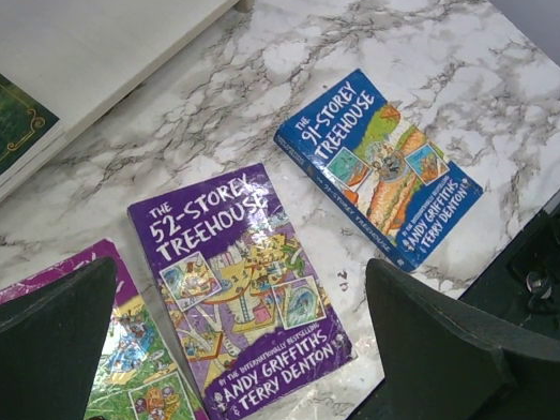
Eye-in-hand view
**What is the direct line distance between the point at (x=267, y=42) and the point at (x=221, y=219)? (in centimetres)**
Roughly 25.5 cm.

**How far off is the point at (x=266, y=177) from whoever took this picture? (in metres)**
Roughly 0.400 m.

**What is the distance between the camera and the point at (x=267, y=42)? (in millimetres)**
Roughly 512 mm.

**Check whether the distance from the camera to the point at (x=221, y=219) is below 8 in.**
No.

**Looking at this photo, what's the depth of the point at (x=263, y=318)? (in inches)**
Roughly 13.7 in.

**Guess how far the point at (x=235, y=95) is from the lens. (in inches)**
Roughly 18.3 in.

